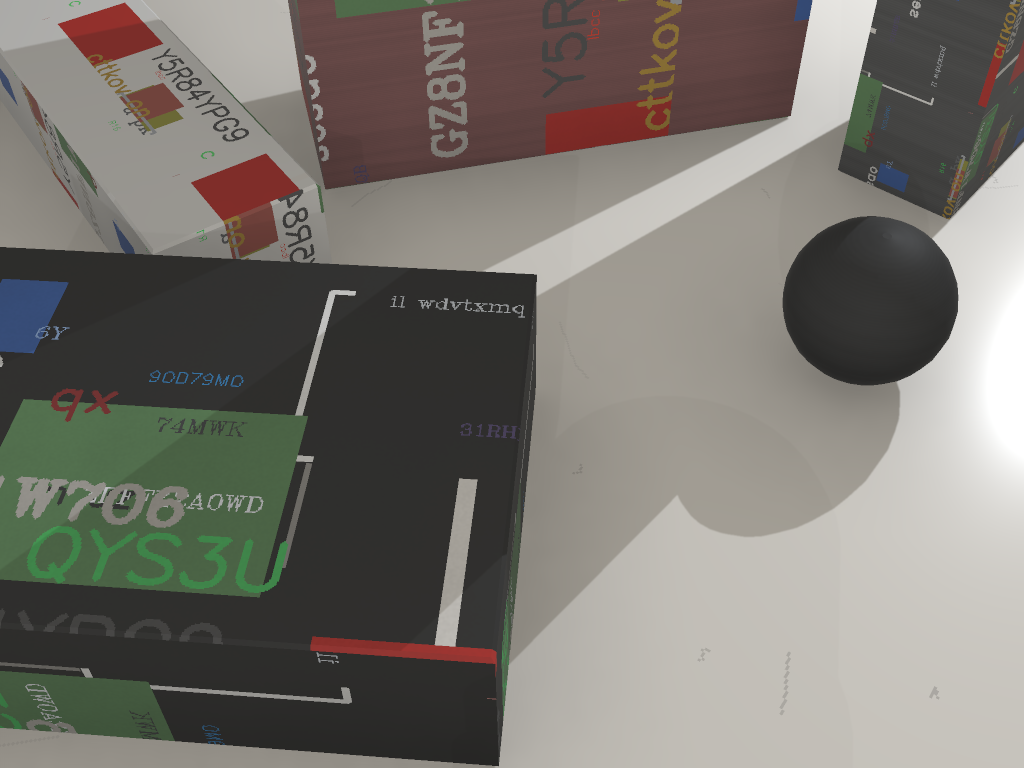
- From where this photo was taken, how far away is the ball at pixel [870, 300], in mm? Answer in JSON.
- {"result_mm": 287}
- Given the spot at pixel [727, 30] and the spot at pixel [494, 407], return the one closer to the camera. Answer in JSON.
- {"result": "spot at pixel [494, 407]"}
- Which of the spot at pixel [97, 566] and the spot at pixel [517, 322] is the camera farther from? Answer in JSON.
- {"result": "spot at pixel [517, 322]"}
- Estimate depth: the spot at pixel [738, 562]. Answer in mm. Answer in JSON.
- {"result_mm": 279}
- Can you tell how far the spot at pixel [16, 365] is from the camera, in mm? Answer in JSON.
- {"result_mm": 266}
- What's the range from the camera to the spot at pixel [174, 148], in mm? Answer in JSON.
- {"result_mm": 330}
